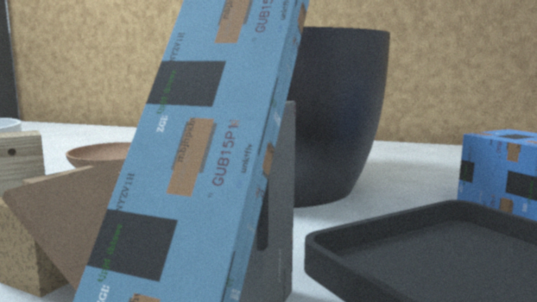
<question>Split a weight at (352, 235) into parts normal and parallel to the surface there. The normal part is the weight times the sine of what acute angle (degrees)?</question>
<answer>0</answer>
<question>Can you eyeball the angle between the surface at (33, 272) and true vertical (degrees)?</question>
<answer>0</answer>
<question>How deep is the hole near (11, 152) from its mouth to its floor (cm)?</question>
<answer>1.0</answer>
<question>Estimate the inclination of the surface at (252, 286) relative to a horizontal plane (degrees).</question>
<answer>90</answer>
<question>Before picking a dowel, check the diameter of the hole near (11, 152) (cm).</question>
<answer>0.8</answer>
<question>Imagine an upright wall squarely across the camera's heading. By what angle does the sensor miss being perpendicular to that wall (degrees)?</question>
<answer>78</answer>
